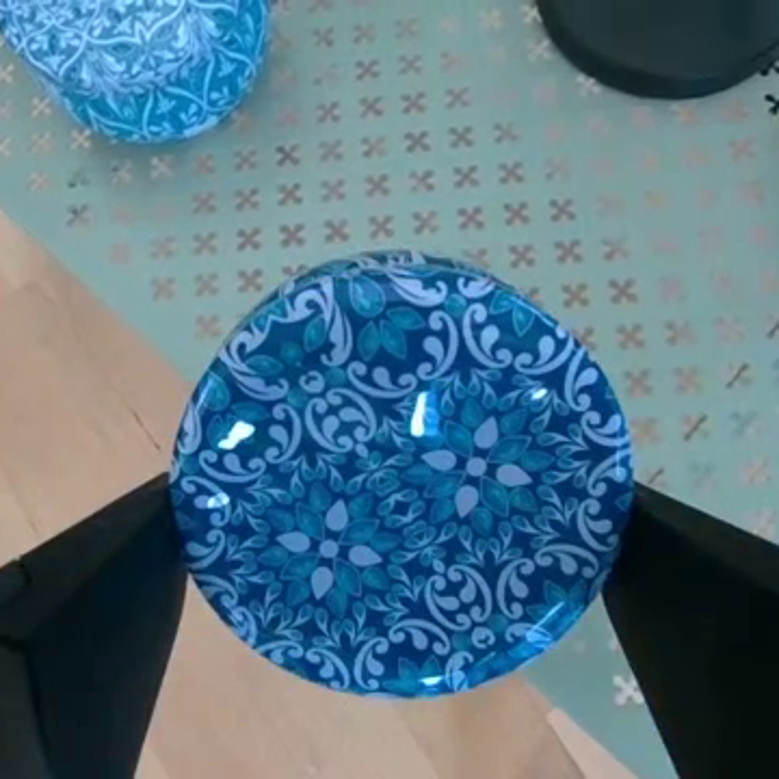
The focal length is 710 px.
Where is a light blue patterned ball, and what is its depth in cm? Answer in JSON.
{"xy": [146, 63], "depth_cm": 16.1}
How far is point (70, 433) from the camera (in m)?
0.316
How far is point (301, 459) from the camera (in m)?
0.089
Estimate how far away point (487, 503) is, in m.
0.089
